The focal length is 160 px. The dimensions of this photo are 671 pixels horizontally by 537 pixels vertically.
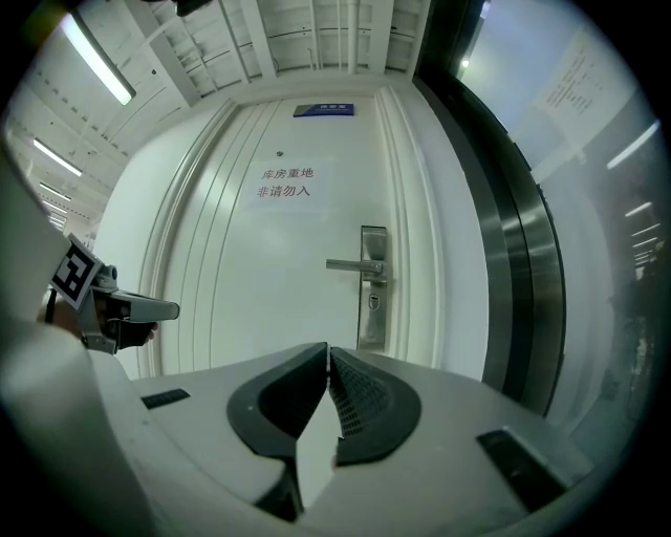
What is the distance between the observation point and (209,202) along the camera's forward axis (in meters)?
0.491

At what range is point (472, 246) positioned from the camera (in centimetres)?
38.8

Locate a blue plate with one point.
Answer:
[323, 108]

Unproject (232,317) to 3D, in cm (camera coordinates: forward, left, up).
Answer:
(40.0, 29.4, -14.3)

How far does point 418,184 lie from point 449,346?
0.465 m

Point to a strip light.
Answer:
(96, 59)

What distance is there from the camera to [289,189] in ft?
1.580

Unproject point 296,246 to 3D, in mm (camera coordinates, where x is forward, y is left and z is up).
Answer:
(438, 108, 58)

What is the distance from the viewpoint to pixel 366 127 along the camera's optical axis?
1.790 feet

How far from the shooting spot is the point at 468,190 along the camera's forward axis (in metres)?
0.433

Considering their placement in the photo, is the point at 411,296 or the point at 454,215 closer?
the point at 411,296

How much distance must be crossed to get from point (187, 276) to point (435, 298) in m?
0.760

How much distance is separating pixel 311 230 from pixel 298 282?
0.509 feet

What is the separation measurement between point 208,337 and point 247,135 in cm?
86.5

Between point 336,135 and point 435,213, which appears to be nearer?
point 435,213

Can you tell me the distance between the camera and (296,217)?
458mm

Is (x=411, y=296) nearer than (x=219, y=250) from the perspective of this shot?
Yes

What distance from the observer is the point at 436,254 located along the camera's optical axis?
0.361 metres

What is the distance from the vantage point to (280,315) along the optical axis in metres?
0.399
